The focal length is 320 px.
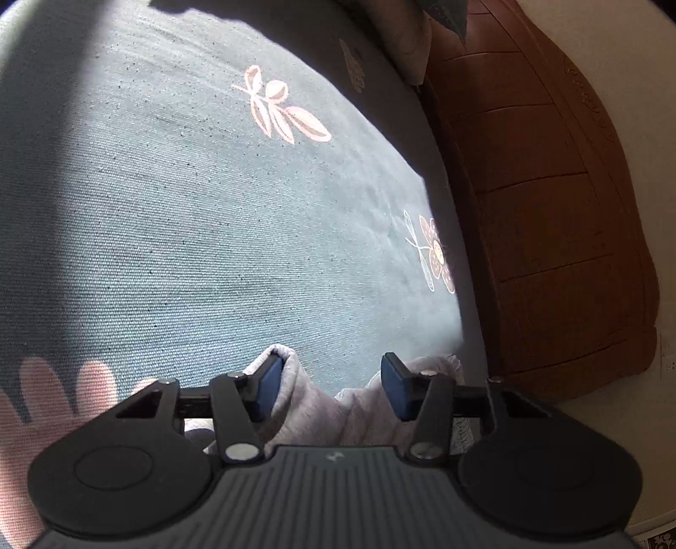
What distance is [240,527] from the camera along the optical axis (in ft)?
0.129

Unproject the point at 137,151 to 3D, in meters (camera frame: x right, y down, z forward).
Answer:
(-0.101, -0.068, 0.129)

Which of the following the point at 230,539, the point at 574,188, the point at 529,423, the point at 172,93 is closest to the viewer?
the point at 230,539

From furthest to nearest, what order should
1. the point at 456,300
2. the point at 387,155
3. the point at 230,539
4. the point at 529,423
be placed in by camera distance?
1. the point at 456,300
2. the point at 387,155
3. the point at 529,423
4. the point at 230,539

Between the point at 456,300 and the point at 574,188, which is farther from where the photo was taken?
the point at 574,188

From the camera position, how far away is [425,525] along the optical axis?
0.131 ft

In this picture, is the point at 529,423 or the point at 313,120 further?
the point at 313,120

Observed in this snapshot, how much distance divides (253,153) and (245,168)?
18mm

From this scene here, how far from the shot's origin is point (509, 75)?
749 mm

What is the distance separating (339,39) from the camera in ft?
1.358

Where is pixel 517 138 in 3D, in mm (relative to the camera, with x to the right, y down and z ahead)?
(537, -427, 740)

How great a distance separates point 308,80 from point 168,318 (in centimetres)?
28.7

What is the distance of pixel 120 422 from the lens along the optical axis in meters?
0.061

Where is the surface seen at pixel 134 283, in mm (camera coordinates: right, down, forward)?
(-90, 0, 121)

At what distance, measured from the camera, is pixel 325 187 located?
269 millimetres

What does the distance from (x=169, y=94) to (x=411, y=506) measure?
0.715 feet

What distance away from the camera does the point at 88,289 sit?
10.1 centimetres

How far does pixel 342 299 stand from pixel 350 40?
1.720 feet

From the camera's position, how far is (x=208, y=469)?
53mm

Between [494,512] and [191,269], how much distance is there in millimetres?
156

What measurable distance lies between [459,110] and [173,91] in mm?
926

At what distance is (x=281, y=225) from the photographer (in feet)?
0.695

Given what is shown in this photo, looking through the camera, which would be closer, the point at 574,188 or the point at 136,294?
the point at 136,294
